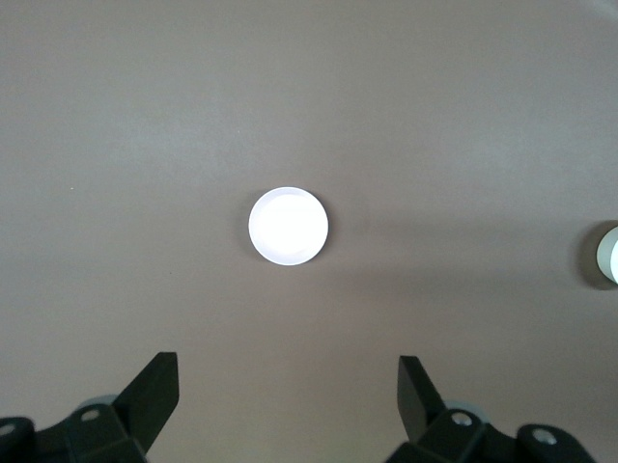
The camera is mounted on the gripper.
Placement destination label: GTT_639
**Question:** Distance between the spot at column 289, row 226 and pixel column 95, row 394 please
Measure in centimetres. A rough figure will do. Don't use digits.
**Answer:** forty-five centimetres

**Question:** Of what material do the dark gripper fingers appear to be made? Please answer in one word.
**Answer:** Plastic

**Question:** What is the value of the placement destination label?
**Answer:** GTT_639

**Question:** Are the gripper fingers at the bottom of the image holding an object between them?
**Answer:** No, the gripper fingers are not holding anything.

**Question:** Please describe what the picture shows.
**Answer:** The picture shows a plain greyish surface with a white round object near the centre, another pale object partly visible at the right edge, and two black gripper fingers at the bottom.

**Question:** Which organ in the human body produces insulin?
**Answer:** The pancreas

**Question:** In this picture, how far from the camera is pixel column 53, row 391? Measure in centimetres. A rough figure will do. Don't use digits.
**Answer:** sixty-five centimetres

